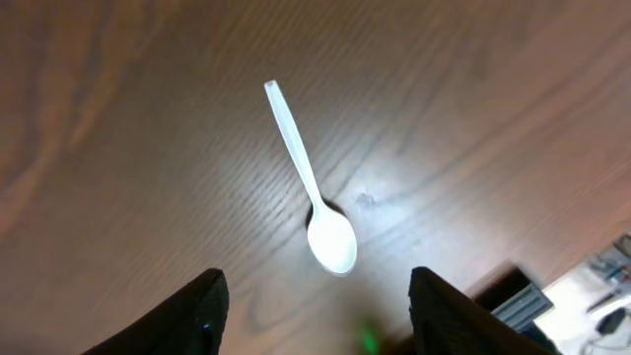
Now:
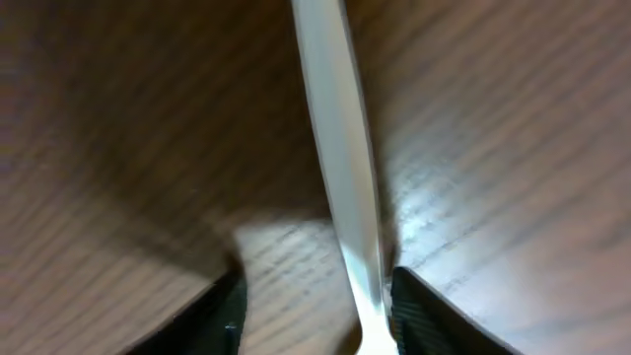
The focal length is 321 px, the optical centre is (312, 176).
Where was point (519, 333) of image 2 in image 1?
[383, 201]
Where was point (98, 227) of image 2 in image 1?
[206, 174]
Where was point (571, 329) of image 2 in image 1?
[405, 196]
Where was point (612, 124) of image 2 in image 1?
[377, 109]
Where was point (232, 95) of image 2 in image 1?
[249, 120]
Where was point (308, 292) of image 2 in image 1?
[287, 191]
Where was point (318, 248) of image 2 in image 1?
[287, 170]
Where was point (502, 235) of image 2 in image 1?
[356, 155]
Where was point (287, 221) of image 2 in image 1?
[273, 161]
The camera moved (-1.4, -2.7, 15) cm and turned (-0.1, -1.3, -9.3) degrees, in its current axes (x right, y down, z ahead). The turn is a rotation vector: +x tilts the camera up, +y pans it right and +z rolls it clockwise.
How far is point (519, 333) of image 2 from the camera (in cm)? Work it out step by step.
In image 1: (383, 201)
Lens distortion: small
Corrected for the turn = (383, 201) rotated by (0.1, 1.3, 9.3) degrees = (386, 212)
Disparity in x = 386 - 519 = -133 px
Pixels from centre = 386 - 312 = 74 px
Depth = (focal length × move right - pixels from centre × move ahead) / disparity = (321 × (-1.4) - 74 × 15) / (-133) = (-449.4 - 1110) / (-133) = -1559.4 / (-133) = 11.7 cm
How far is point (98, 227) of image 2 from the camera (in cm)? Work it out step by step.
In image 1: (206, 174)
Lens distortion: small
Corrected for the turn = (206, 174) rotated by (0.1, 1.3, 9.3) degrees = (216, 157)
Disparity in x = 216 - 98 = 118 px
Pixels from centre = 216 - 312 = -96 px
Depth = (focal length × move right - pixels from centre × move ahead) / disparity = (321 × (-1.4) - (-96) × 15) / 118 = (-449.4 - (-1440)) / 118 = 990.6 / 118 = 8.4 cm
